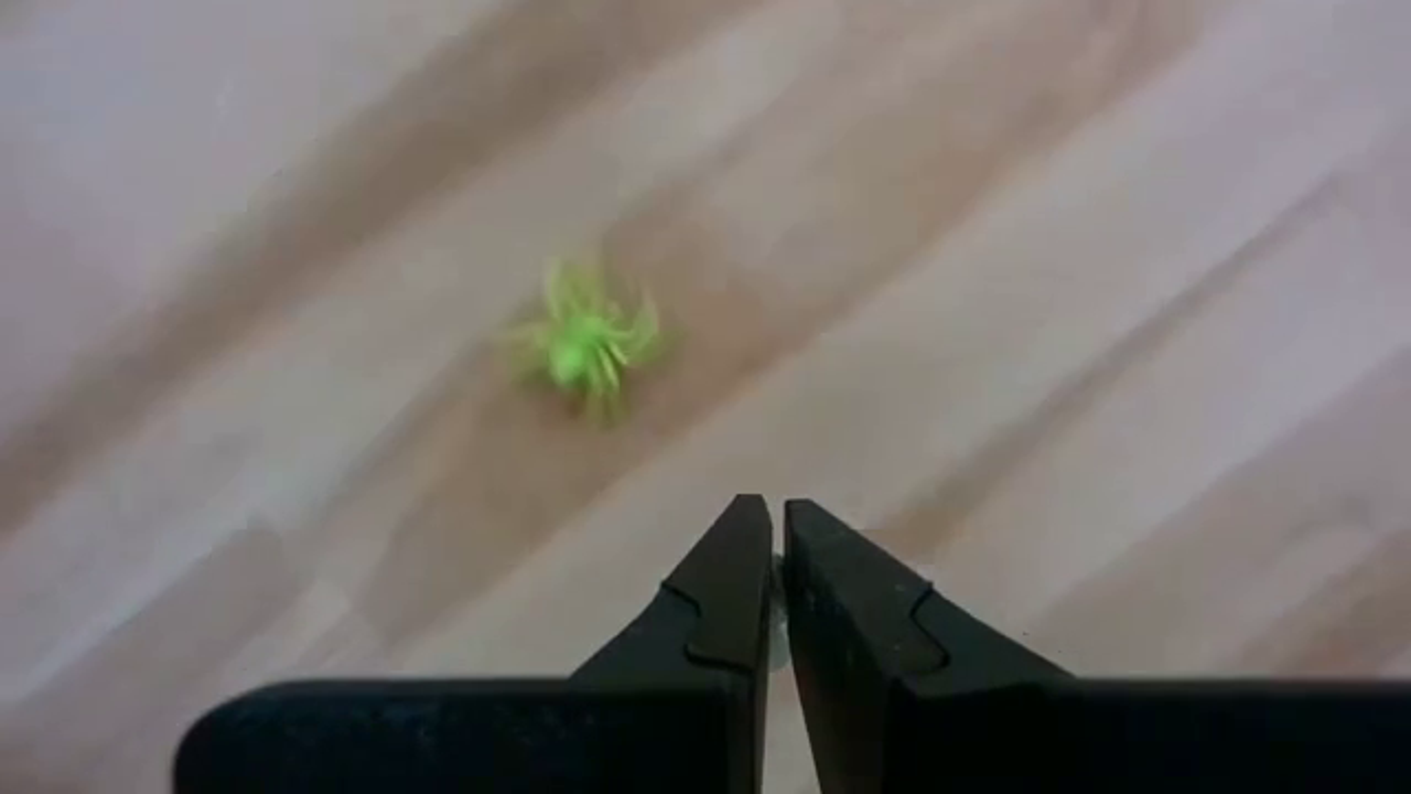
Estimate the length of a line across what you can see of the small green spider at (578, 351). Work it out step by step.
True size: about 2.1 cm
Edge pixels: (557, 387), (611, 298)
Apparent size = sqrt((611 - 557)^2 + (387 - 298)^2) = 104 px
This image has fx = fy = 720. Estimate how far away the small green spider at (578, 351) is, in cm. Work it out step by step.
Distance from the camera = focal length * true size / apparent size = 720 * 2.1 / 104 = 14.5 cm
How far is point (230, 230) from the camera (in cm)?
13.6
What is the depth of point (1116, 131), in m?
0.148
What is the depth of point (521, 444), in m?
0.152
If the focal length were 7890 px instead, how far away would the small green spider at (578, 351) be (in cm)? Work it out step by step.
Distance from the camera = focal length * true size / apparent size = 7890 * 2.1 / 104 = 159.3 cm
